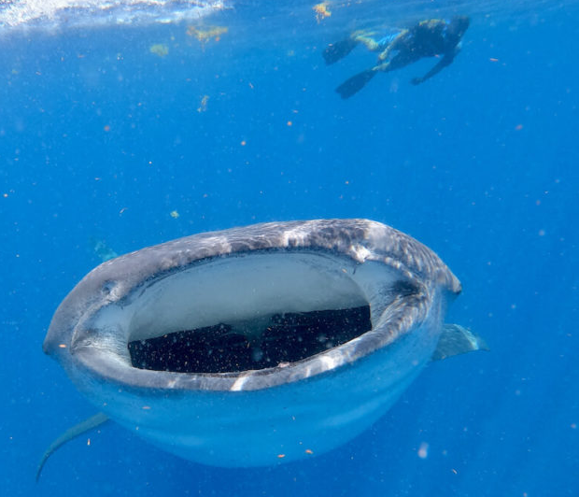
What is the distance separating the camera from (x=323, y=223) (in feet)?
7.24

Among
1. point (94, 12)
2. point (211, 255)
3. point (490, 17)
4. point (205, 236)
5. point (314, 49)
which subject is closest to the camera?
point (211, 255)

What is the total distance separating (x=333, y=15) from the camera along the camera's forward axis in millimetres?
20725

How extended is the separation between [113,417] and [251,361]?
100 centimetres

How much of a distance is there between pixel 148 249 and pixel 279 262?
605 millimetres

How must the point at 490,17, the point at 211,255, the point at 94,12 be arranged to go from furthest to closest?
the point at 490,17 > the point at 94,12 > the point at 211,255

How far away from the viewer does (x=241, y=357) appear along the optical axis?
287 cm

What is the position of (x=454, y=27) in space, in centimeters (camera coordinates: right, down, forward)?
(426, -570, 1199)

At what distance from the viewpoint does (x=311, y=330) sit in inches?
110

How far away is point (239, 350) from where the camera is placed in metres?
2.86

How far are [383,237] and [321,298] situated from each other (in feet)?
1.96

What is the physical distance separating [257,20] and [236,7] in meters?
2.46

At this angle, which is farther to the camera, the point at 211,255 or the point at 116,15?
the point at 116,15

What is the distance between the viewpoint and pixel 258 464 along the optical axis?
2.51 metres

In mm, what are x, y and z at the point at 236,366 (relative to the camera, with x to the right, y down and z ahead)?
(-325, 732, 2854)

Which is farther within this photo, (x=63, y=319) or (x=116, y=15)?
(x=116, y=15)

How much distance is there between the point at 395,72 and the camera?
117ft

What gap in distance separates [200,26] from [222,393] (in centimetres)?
2336

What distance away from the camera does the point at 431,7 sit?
65.5ft

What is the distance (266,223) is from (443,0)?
66.6 ft

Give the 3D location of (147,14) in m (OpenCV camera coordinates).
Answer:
(-5.79, -9.50, 19.01)

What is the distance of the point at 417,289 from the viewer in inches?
79.7

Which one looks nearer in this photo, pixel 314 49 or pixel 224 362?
pixel 224 362
